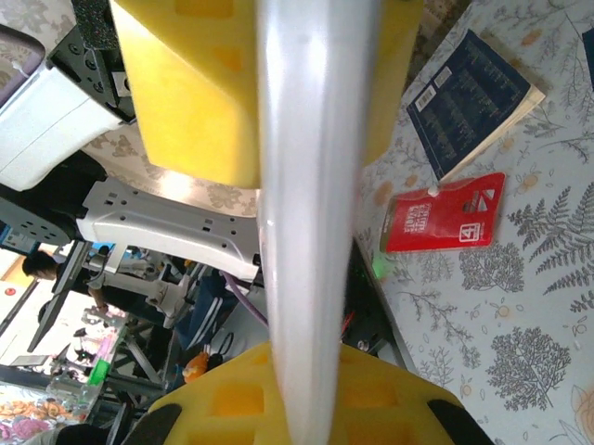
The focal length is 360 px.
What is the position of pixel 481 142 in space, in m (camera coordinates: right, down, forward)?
(0.194, -0.086, 0.386)

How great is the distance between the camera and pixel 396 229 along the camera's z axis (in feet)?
1.50

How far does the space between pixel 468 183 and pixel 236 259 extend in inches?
10.27

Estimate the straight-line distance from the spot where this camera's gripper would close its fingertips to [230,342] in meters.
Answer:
0.73

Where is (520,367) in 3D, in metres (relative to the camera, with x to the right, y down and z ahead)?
(0.165, 0.109, 0.269)

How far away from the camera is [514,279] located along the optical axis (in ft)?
0.99

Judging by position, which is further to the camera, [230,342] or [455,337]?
[230,342]

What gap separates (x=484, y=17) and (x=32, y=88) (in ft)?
1.75

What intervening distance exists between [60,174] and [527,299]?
44.9cm

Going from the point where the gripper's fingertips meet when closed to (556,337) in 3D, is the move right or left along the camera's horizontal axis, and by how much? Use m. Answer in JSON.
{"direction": "right", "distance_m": 0.182}

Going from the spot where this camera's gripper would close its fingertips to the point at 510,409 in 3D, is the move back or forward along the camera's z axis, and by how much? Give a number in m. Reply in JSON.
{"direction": "forward", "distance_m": 0.170}

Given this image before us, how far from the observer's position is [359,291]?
46.4 centimetres

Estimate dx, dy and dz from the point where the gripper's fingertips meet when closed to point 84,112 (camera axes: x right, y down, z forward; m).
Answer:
(-0.143, -0.108, 0.144)

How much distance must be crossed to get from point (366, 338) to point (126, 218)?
296mm

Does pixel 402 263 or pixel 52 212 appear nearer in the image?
pixel 52 212

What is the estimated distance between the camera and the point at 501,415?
0.874ft

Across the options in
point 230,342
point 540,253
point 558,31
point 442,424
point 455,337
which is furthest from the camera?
point 230,342

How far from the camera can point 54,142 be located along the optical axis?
268 mm

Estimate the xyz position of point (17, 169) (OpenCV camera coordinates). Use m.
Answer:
(-0.237, -0.045, 0.300)

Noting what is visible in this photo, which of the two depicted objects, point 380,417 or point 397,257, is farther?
point 397,257

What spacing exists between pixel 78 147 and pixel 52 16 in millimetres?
438

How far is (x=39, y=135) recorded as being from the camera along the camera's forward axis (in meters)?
0.27

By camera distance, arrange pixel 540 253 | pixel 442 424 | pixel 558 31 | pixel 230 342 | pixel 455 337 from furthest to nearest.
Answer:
pixel 230 342, pixel 558 31, pixel 455 337, pixel 540 253, pixel 442 424

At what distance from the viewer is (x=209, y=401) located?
0.06 m

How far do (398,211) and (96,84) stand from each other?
14.16 inches

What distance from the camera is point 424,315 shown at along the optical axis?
1.213 ft

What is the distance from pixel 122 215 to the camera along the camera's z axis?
377 millimetres
